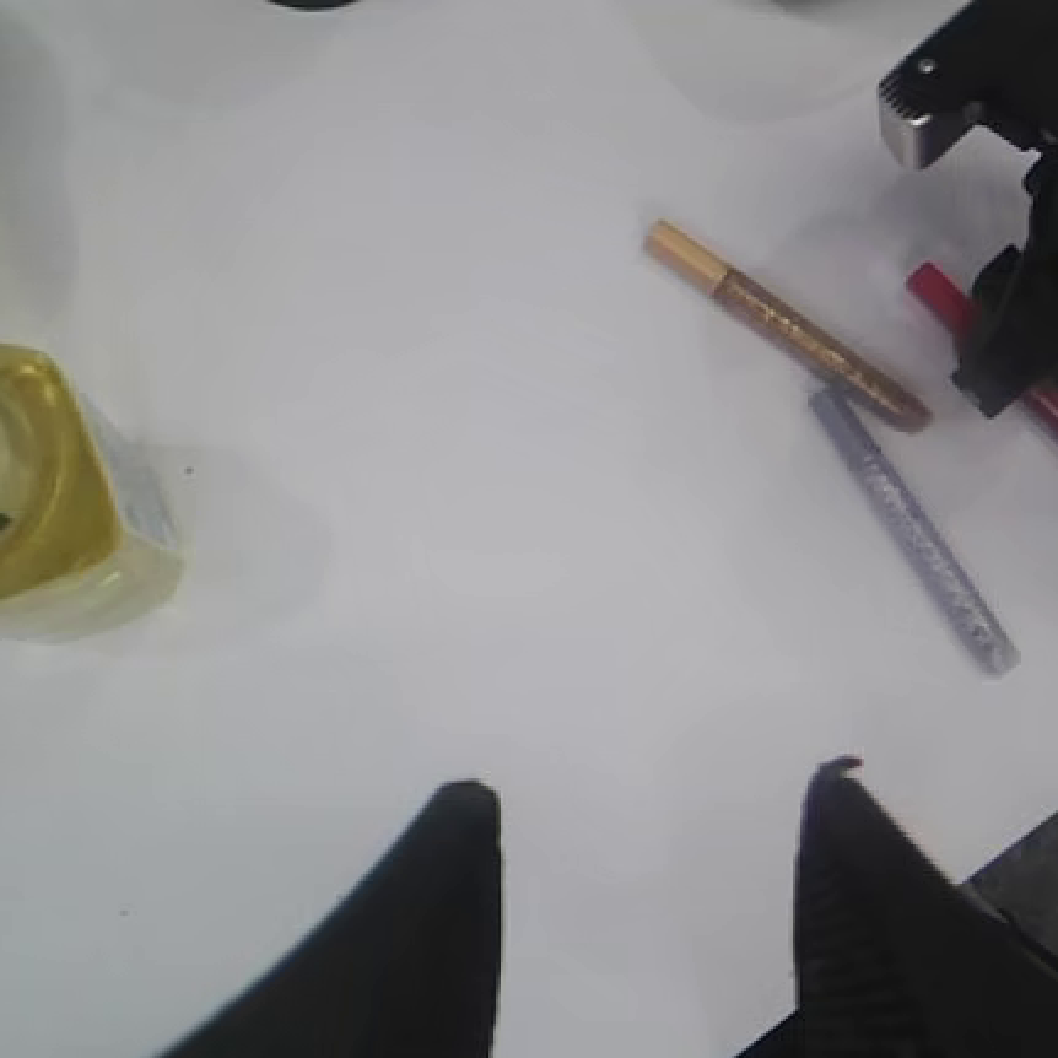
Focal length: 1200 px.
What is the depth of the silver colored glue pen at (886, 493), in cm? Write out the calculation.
True span ≈ 13.0 cm
Opposite edges: (817, 390), (1007, 670)
Apparent span = sqrt((1007 - 817)^2 + (670 - 390)^2) = 338 px
Depth = focal length * true span / apparent span = 1200 * 13.0 / 338 = 46.2 cm
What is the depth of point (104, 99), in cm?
42.1
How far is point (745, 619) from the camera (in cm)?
45.2
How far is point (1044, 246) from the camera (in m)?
0.37
